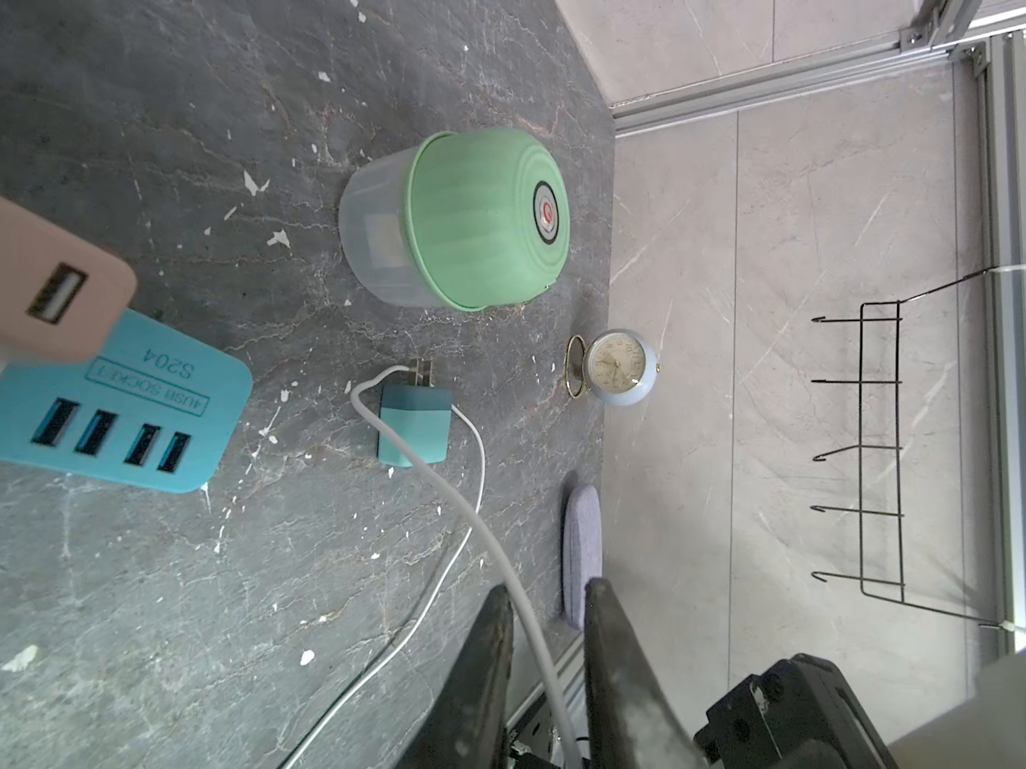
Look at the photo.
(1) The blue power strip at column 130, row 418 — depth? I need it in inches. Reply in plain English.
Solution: The range from the camera to the blue power strip at column 130, row 418 is 5.5 inches.
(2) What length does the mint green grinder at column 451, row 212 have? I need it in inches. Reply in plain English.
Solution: In the real world, the longest dimension of the mint green grinder at column 451, row 212 is about 4.9 inches.
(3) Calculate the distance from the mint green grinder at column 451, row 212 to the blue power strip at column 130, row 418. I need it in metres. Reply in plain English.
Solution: The actual distance between the mint green grinder at column 451, row 212 and the blue power strip at column 130, row 418 is close to 0.136 metres.
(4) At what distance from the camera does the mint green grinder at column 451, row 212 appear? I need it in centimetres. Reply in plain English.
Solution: In this image, the depth of the mint green grinder at column 451, row 212 is roughly 19.9 centimetres.
